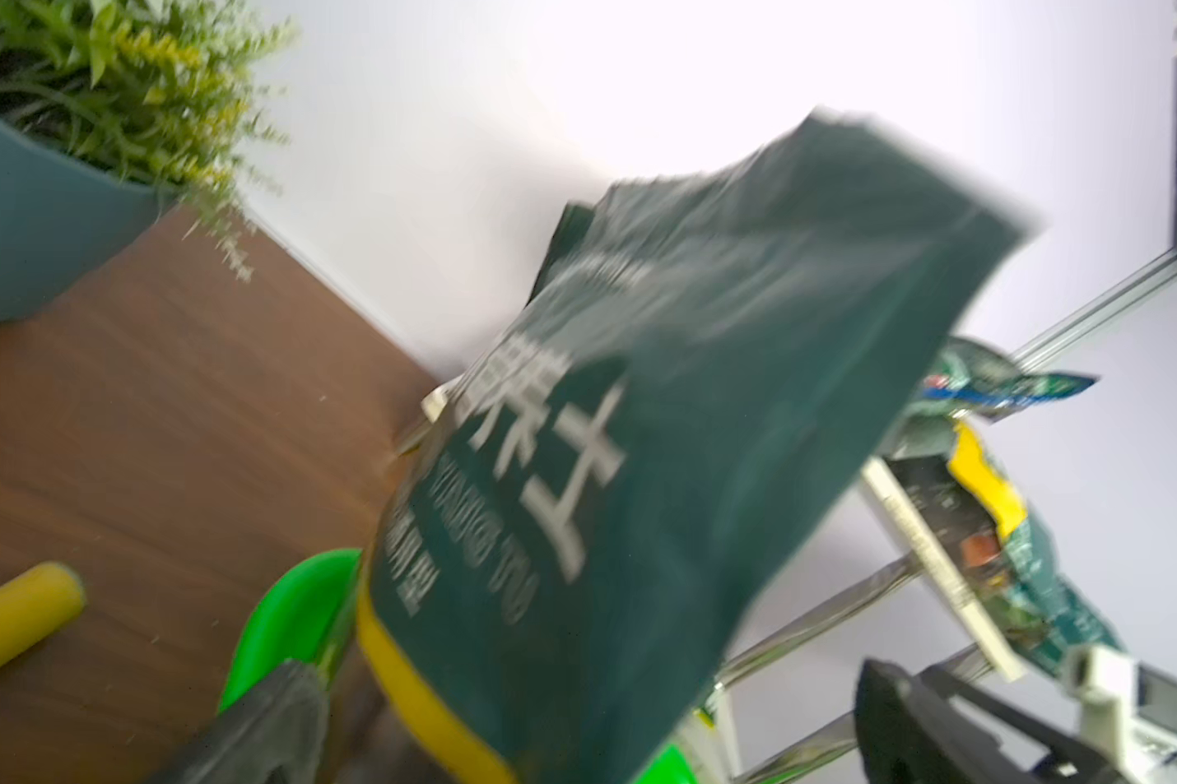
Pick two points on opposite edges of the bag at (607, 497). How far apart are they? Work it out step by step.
Real span ~ 14.9 cm
Opposite edges: (430, 754), (864, 126)
Span in the image = sqrt((864 - 430)**2 + (754 - 126)**2) = 763 px
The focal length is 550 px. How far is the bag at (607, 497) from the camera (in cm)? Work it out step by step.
Depth = focal length * real span / span in the image = 550 * 14.9 / 763 = 10.7 cm
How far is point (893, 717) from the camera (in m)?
0.083
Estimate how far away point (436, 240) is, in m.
0.616
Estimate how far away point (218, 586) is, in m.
0.302
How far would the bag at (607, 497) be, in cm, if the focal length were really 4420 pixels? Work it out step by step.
Depth = focal length * real span / span in the image = 4420 * 14.9 / 763 = 86.3 cm
